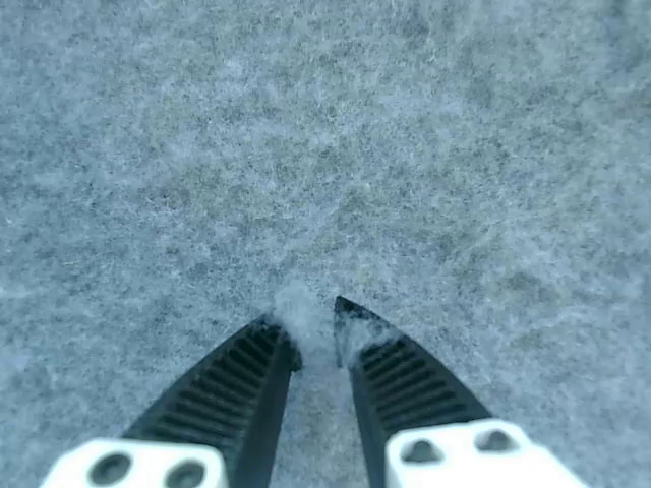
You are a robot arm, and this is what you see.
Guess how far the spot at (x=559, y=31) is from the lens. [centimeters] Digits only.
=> 13.4
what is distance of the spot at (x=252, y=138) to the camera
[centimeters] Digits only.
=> 14.0
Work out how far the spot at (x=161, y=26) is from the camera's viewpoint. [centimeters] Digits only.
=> 14.5
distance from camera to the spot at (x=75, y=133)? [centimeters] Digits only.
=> 14.5
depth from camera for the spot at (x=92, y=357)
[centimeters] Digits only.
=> 14.1
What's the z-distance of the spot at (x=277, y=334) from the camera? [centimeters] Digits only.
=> 12.6
